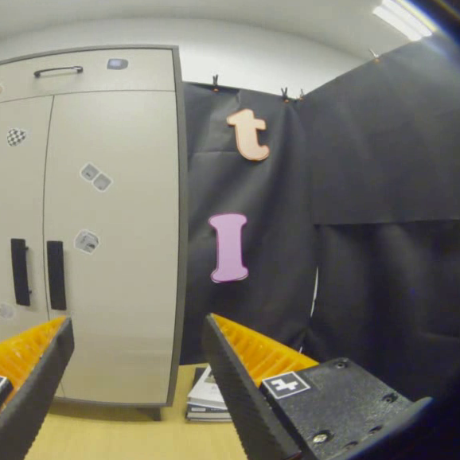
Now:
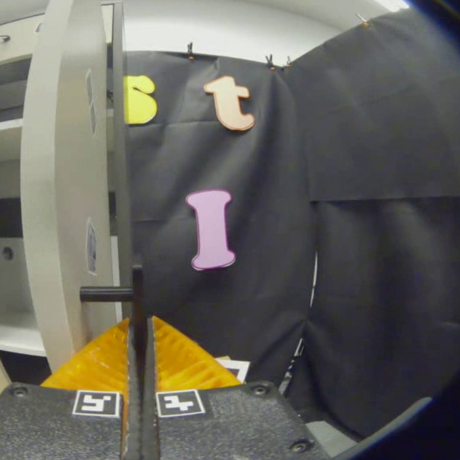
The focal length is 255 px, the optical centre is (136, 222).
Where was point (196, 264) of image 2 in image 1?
[215, 277]
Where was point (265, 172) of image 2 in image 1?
[276, 197]
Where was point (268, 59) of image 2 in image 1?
[283, 91]
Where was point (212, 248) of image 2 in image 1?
[229, 264]
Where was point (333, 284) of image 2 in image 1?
[331, 297]
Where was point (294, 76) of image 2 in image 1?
[305, 109]
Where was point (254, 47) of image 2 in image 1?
[271, 78]
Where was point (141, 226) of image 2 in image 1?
hidden
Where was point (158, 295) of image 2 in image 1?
hidden
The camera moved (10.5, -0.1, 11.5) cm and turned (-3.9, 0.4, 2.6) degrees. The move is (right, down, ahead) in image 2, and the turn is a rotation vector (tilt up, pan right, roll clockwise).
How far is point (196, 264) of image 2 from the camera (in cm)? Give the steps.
In image 1: (215, 277)
Lens distortion: too large to triangulate
Depth by eye: about 86.3 cm
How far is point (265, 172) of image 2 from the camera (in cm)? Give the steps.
In image 1: (276, 197)
Lens distortion: too large to triangulate
Depth by eye: about 87.2 cm
